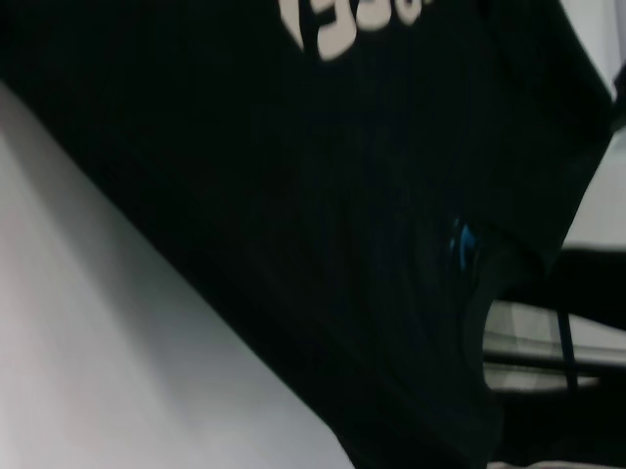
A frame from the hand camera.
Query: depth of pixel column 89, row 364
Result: 0.166m
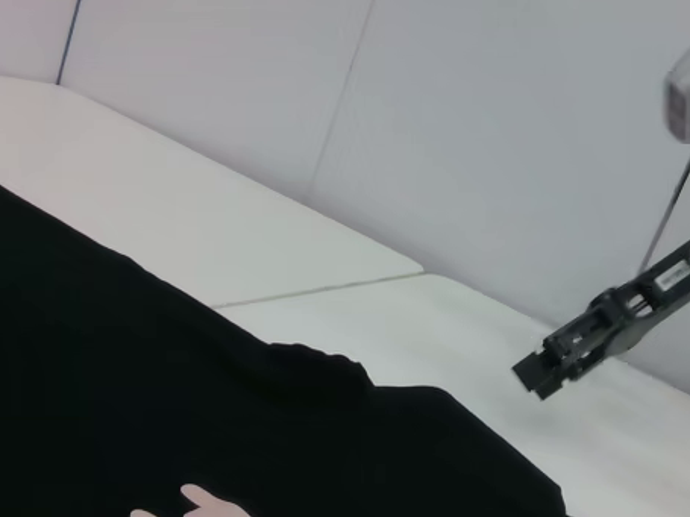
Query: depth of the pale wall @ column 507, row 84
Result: 0.868m
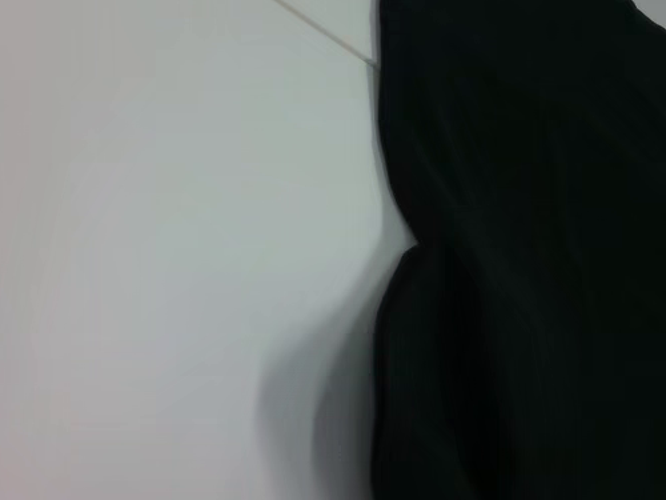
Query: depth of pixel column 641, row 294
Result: 0.358m
